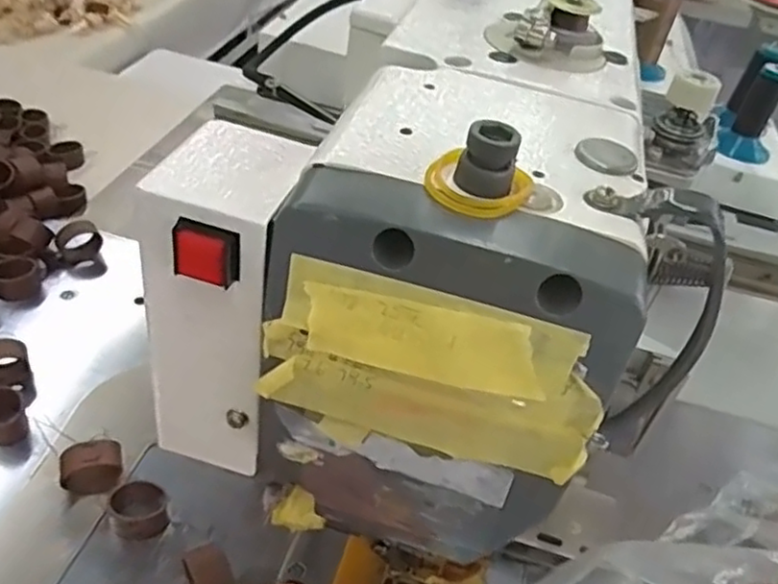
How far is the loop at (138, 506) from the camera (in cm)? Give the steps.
Opposite edges: (107, 510), (167, 510)
Real size: about 3.3 cm
Size in pixels = 167 - 107 = 60 px
Focal length: about 690 px
Depth = focal length * real size / size in pixels = 690 * 3.3 / 60 = 38.0 cm
